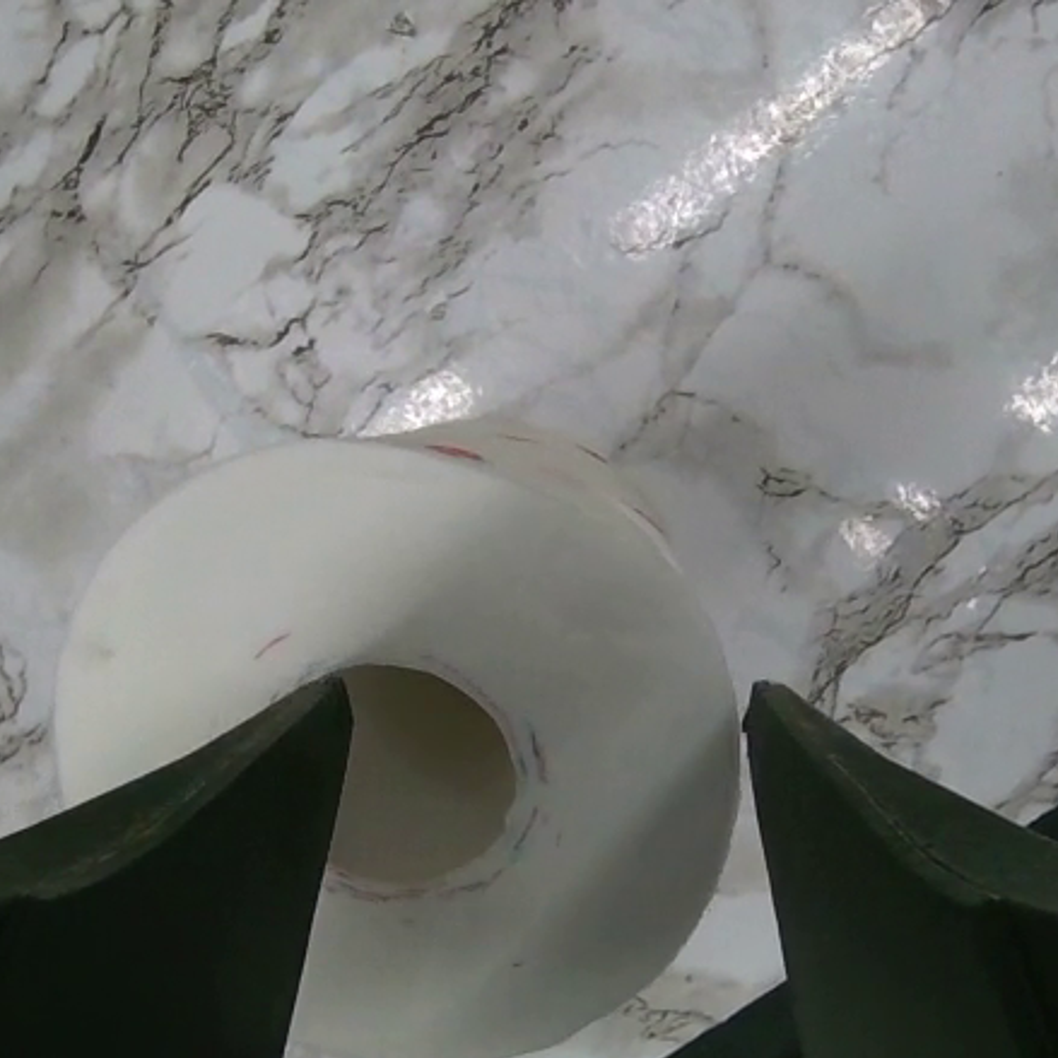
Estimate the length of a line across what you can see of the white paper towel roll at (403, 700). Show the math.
Physical size: about 10.7 cm
Opposite edges: (189, 482), (663, 966)
Size in pixels = sqrt((663 - 189)^2 + (966 - 482)^2) = 677 px
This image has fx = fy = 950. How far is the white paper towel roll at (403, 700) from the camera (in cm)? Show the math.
Depth = focal length * physical size / size in pixels = 950 * 10.7 / 677 = 15.0 cm
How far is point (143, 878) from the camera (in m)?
0.082
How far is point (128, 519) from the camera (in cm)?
25.9
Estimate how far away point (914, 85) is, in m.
0.236
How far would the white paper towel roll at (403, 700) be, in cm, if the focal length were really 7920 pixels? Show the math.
Depth = focal length * physical size / size in pixels = 7920 * 10.7 / 677 = 125.2 cm
